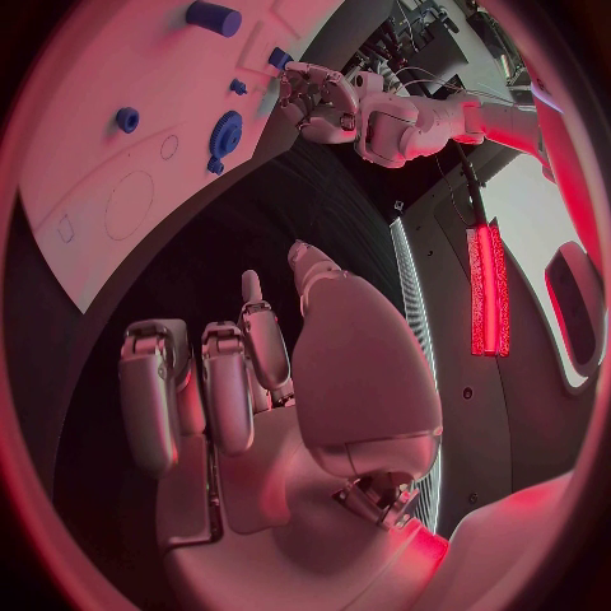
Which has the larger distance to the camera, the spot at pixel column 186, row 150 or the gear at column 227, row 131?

The gear at column 227, row 131, I'd say.

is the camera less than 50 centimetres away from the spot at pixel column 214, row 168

yes

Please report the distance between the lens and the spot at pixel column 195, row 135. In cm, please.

About 14.1 centimetres.

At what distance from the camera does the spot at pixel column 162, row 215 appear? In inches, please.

The depth is 6.6 inches.

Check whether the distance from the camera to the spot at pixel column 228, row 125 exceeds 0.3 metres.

no

